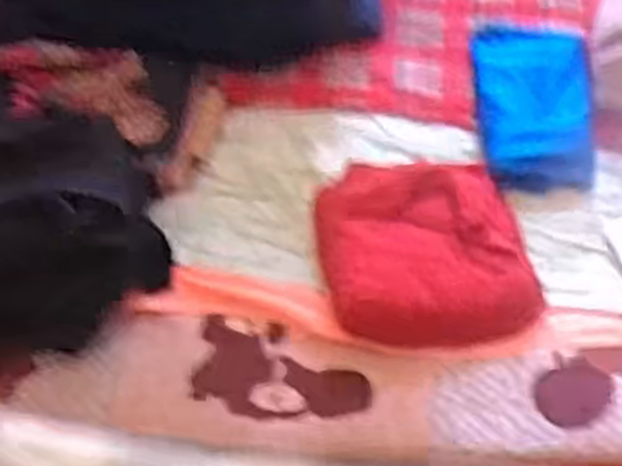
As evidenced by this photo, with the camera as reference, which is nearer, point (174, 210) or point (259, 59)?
point (174, 210)

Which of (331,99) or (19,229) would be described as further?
(331,99)

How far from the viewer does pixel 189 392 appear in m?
1.114

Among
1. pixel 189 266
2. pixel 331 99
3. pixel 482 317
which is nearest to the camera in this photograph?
pixel 482 317

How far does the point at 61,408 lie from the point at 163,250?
0.751 ft

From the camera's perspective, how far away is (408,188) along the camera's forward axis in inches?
46.86

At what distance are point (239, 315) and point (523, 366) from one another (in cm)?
34.0

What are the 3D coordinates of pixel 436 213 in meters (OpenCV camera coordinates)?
(0.150, -0.024, 1.162)

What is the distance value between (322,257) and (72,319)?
1.003 feet

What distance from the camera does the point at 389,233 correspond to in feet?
3.788

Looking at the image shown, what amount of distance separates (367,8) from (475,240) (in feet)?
1.609

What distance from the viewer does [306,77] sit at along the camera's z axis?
4.639 feet

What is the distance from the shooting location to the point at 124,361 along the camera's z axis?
1.147 meters

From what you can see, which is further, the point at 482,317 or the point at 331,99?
the point at 331,99

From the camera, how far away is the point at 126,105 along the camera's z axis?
1.313 metres

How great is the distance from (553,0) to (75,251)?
0.816 metres

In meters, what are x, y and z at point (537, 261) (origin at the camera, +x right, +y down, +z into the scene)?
(0.280, 0.035, 1.200)

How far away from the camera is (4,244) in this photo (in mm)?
1147

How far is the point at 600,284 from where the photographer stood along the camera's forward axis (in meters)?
1.171

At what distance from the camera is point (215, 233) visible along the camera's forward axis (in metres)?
1.237

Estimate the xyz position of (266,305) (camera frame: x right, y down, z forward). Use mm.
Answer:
(-53, 88, 1176)

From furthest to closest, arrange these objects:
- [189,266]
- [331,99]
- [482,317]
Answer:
[331,99] → [189,266] → [482,317]

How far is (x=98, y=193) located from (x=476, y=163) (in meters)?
0.485
